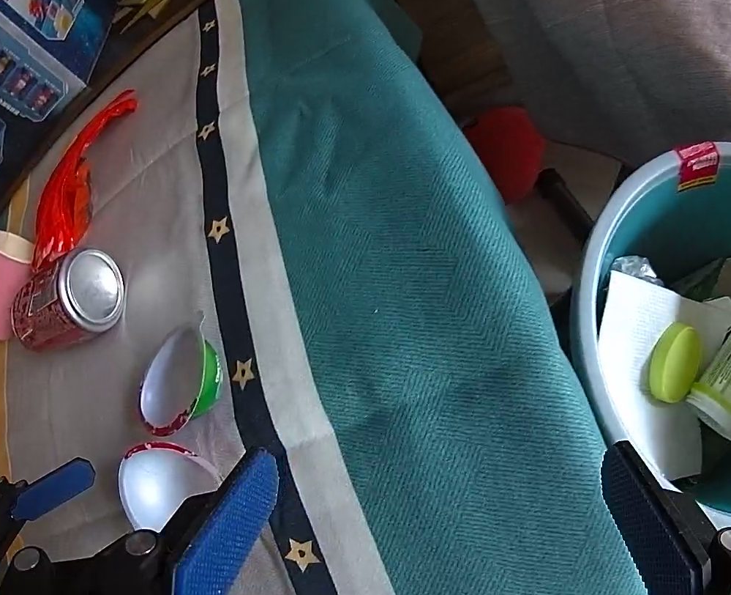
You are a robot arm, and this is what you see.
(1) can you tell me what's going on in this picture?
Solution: a gripper is held over a cloth with gold stars on a dark stripe, with a can, a red wrapper and two small empty cups on the left and a bin with some trash on the right.
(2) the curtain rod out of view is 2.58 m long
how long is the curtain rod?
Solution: 2.58 m
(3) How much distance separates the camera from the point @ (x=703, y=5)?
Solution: 194 mm
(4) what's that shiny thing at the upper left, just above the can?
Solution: it's a crumpled, shiny red-orange plastic wrapper.
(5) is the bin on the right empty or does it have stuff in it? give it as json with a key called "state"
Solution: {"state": "has stuff in it"}
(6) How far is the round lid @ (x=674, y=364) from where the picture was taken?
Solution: 242 mm
